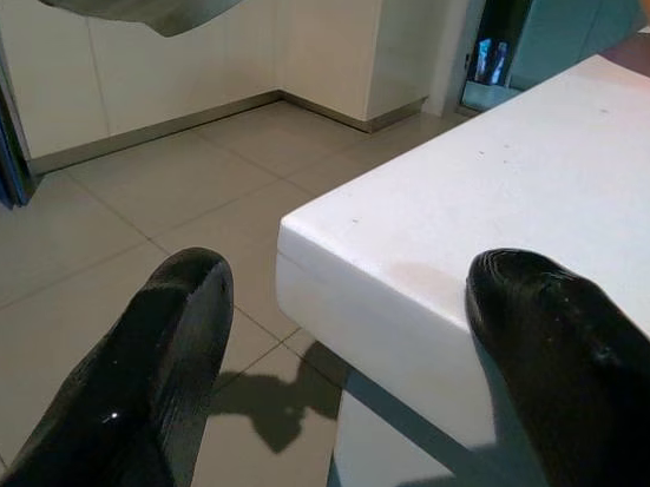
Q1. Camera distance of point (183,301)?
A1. Around 76 mm.

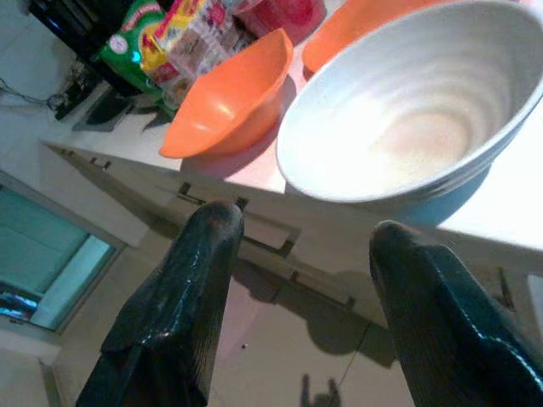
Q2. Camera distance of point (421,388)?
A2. Around 70 mm.

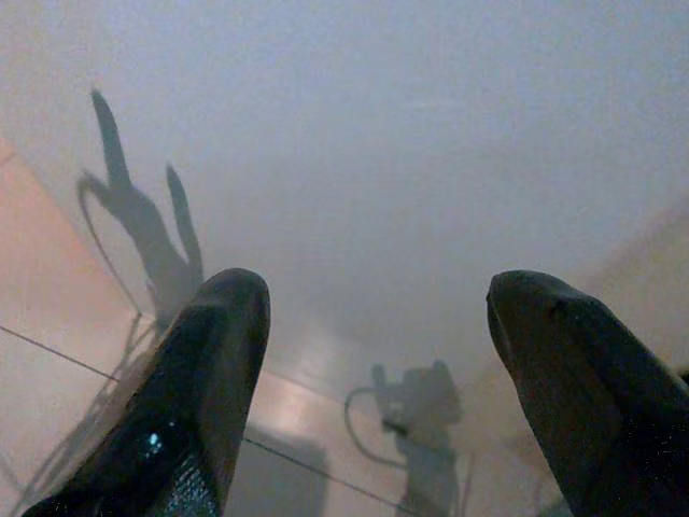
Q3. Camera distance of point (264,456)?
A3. Around 683 mm.

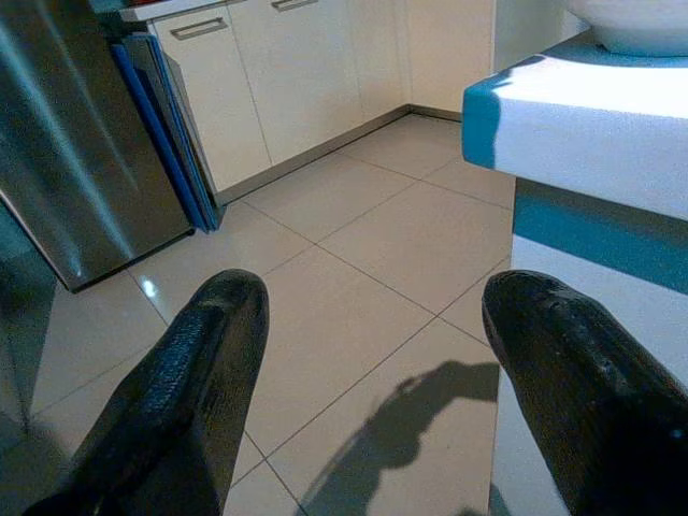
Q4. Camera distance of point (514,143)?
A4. Around 190 mm.

